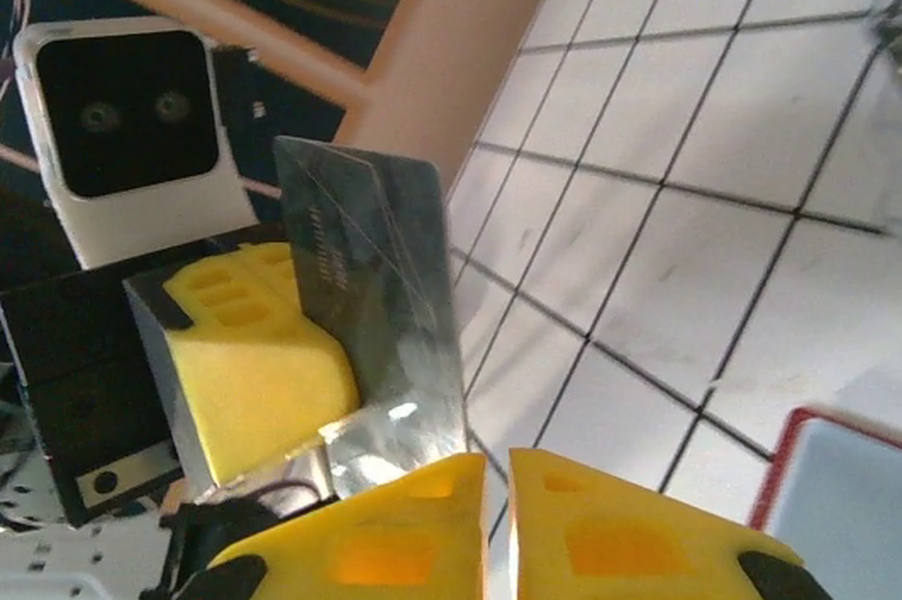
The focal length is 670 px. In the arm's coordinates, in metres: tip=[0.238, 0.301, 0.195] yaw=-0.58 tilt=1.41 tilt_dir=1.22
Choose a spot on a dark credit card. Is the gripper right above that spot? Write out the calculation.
Dark credit card: at (363, 283)
Going straight down, the gripper lands: below the picture
Error right in the picture ~ -0.011 m
Error up in the picture ~ 0.037 m
Picture right, in the arm's axes = (cos(yaw), sin(yaw)) = (cos(-0.58), sin(-0.58)) = (0.836, -0.548)
Picture up, in the arm's axes = (-sin(yaw), cos(yaw)) = (0.548, 0.836)
Move = error right * picture right + error up * picture up = -0.011 * (0.836, -0.548) + 0.037 * (0.548, 0.836) = (0.011, 0.037) m
Goal = tip + move = (0.238, 0.301) + (0.011, 0.037) = (0.249, 0.338) m
Length of the move = sqrt(0.011**2 + 0.037**2) = 0.039 m
Lined up (within 0.02 m)? 0.039 >= 0.02, so no
